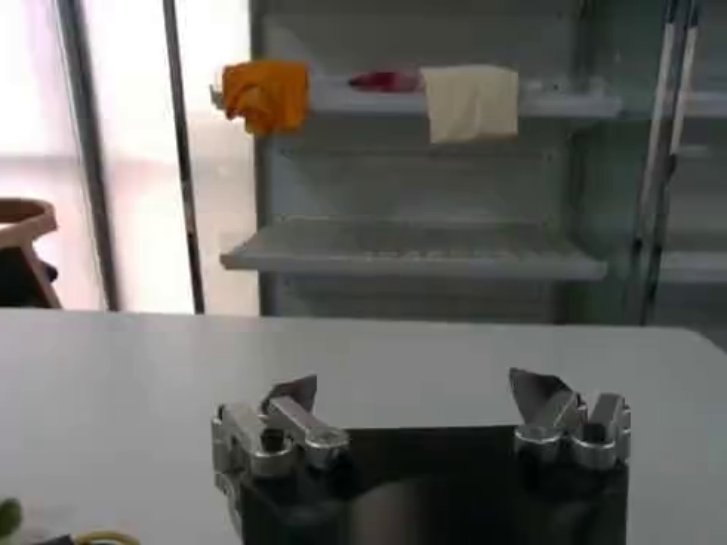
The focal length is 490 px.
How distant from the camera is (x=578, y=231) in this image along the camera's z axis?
1360mm

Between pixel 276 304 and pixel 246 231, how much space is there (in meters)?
0.345

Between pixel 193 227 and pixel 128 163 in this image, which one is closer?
pixel 193 227

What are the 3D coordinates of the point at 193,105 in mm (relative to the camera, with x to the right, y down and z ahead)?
(-571, -561, 1717)

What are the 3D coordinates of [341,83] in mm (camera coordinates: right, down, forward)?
(-51, -461, 1217)

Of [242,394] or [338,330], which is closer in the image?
[242,394]

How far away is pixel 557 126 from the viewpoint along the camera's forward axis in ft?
4.500

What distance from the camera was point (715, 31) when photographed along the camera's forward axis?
125.1cm

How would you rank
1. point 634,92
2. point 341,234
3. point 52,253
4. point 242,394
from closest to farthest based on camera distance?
point 242,394
point 634,92
point 341,234
point 52,253

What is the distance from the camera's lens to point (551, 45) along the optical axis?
134.4 centimetres

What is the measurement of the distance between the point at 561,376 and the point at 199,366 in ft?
1.178

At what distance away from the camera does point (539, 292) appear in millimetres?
1471

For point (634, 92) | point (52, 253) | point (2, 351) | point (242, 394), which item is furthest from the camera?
point (52, 253)

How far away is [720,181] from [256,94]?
1301mm

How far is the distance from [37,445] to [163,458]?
100mm

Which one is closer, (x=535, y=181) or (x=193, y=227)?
(x=193, y=227)

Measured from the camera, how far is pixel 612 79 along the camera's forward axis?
1.121 meters

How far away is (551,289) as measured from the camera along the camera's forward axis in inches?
57.49

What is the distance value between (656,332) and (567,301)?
0.904 metres

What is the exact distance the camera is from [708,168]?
4.366 feet

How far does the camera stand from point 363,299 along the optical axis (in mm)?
1558

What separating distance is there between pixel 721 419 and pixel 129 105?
1.904 m

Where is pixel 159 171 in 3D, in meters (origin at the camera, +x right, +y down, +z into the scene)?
(-0.721, -0.359, 1.812)
